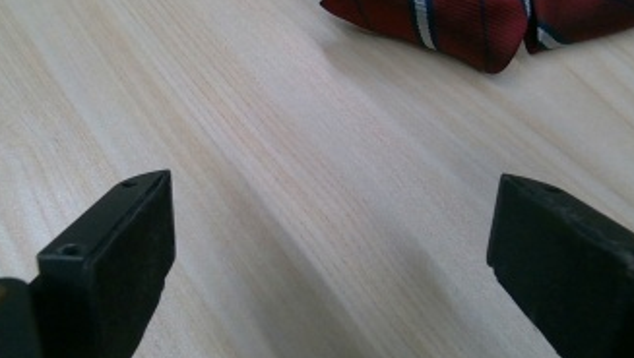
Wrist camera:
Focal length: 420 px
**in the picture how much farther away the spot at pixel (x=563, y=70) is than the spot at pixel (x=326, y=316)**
1 inch

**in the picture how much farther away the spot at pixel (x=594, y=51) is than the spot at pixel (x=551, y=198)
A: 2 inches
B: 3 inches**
B

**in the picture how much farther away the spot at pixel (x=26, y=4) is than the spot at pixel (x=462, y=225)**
1 inch

